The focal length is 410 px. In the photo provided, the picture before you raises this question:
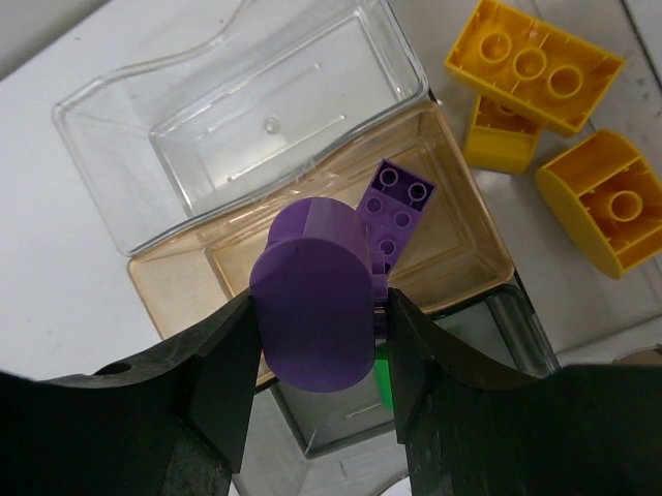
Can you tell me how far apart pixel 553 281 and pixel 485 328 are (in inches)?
1.77

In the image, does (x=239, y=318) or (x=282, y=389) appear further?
(x=282, y=389)

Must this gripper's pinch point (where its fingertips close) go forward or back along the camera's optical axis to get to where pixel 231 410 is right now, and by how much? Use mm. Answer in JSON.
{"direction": "back", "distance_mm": 48}

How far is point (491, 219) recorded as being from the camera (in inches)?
6.42

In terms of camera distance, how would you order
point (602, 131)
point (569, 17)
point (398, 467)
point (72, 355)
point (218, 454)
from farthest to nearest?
point (72, 355), point (398, 467), point (569, 17), point (602, 131), point (218, 454)

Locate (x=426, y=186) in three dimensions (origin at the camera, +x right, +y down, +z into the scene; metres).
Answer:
(0.045, -0.030, 0.210)

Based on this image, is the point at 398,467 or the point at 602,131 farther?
the point at 398,467

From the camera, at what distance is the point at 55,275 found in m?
0.28

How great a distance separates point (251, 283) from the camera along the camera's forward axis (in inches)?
5.19

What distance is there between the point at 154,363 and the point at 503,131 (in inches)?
7.03

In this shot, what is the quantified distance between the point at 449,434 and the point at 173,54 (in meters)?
0.26

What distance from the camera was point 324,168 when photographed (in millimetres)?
188

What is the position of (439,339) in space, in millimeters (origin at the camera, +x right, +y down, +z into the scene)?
(23, 22, 94)

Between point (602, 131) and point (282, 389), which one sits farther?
point (282, 389)

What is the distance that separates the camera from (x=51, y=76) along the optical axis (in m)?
0.26

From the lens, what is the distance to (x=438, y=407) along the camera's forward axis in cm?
6.5

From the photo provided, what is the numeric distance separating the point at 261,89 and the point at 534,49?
14.6cm

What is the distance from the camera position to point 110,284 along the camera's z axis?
0.27 m

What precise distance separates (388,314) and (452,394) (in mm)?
70

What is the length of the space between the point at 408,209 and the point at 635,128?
12.5 centimetres

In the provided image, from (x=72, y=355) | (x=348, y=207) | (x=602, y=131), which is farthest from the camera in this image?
(x=72, y=355)

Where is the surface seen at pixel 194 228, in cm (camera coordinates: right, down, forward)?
(-6.8, -0.8, 19.1)

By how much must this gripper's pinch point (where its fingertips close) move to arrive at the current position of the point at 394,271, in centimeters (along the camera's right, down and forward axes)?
(3.8, -0.4, 8.7)

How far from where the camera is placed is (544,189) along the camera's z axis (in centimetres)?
20.2

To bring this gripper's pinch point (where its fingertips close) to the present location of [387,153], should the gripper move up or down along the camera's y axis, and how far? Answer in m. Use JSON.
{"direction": "up", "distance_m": 0.070}

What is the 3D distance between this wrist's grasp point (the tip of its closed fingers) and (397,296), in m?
0.03

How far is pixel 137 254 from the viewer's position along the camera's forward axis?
7.53 inches
